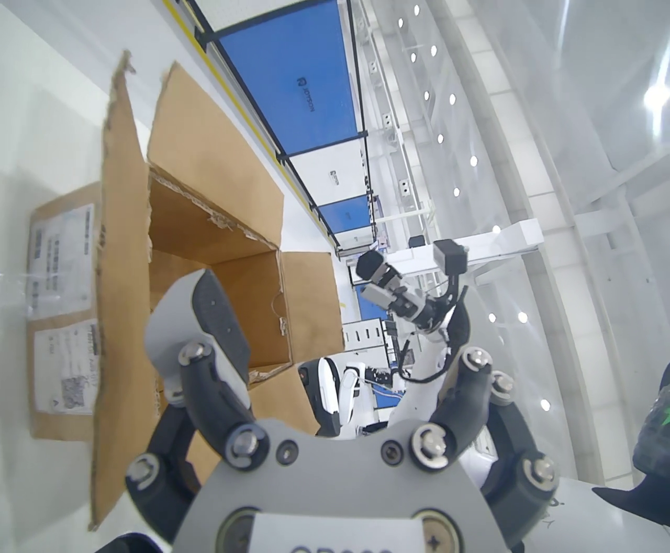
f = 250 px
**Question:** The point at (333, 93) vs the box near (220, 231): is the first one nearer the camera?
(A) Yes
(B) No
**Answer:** B

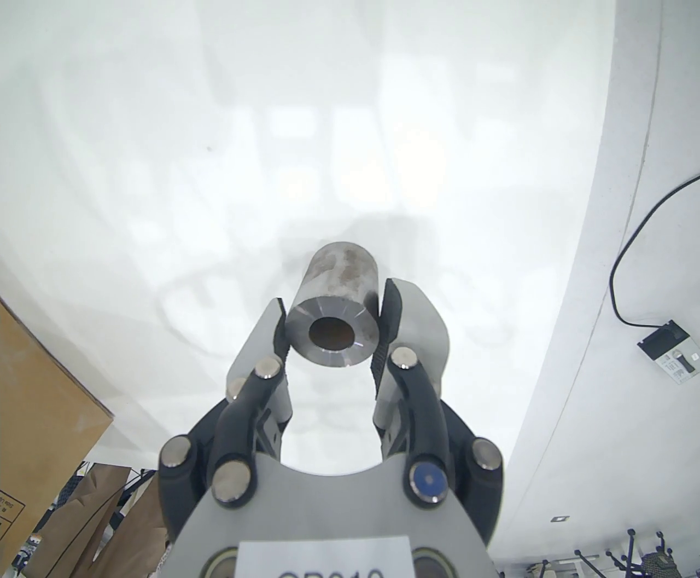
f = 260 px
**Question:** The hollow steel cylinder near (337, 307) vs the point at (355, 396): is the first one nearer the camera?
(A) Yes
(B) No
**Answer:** A

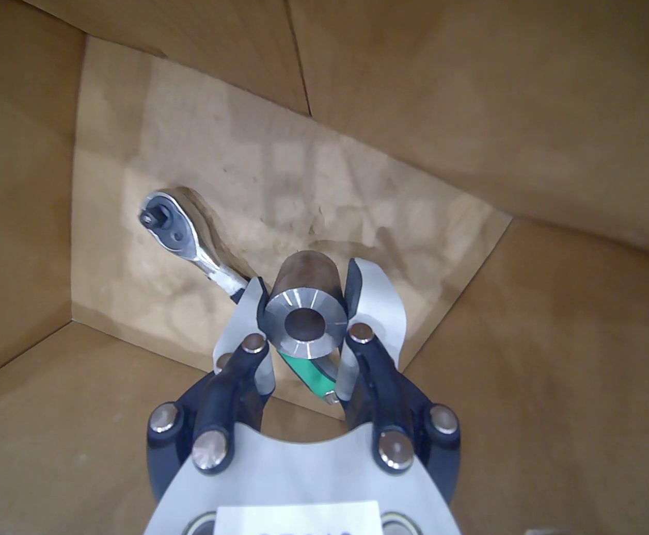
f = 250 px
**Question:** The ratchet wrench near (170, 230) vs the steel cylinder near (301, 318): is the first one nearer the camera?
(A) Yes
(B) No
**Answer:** B

